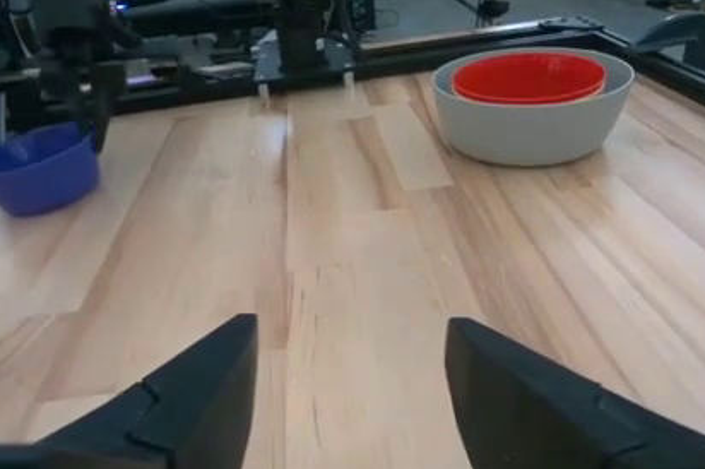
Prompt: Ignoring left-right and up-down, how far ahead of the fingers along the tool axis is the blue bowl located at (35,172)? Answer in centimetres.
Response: 36.5

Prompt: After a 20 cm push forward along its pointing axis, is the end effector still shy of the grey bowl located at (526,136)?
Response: Yes.

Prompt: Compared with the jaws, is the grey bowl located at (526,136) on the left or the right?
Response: right

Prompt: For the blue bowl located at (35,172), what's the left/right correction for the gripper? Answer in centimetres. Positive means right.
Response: -24.6

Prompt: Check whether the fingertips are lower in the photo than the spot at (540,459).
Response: No.

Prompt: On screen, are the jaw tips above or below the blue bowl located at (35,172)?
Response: Below.

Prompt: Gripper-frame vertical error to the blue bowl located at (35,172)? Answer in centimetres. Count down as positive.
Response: 5.5

